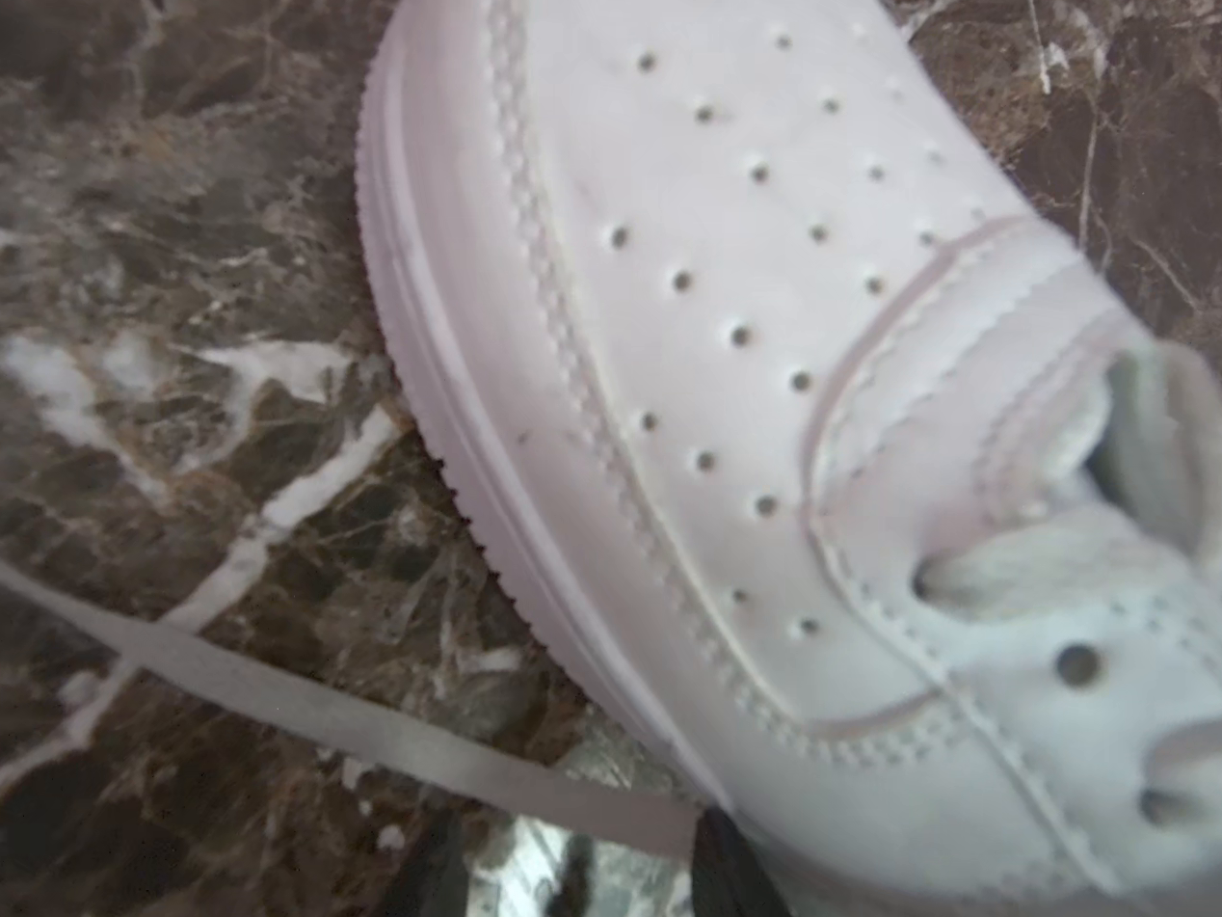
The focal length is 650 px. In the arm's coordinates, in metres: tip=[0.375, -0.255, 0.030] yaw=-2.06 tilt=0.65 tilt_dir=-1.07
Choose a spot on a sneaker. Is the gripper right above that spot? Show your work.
Sneaker: pixel (861, 498)
Spot straight below the gripper: (523, 795)
Offset right in the image: about 0.010 m
Offset up in the image: about 0.046 m
Image right, in the arm's axes = (cos(yaw), sin(yaw)) = (cos(-2.06), sin(-2.06)) = (-0.470, -0.883)
Image up, in the arm's axes = (-sin(yaw), cos(yaw)) = (0.883, -0.470)
Move = offset right * image right + offset up * image up = 0.010 * (-0.470, -0.883) + 0.046 * (0.883, -0.470) = (0.036, -0.030) m
Target = tip + move = (0.375, -0.255) + (0.036, -0.030) = (0.411, -0.285) m
Distance to move = sqrt(0.036^2 + (-0.030)^2) = 0.047 m
Lined up (within 0.02 m)? 0.047 >= 0.02, so no
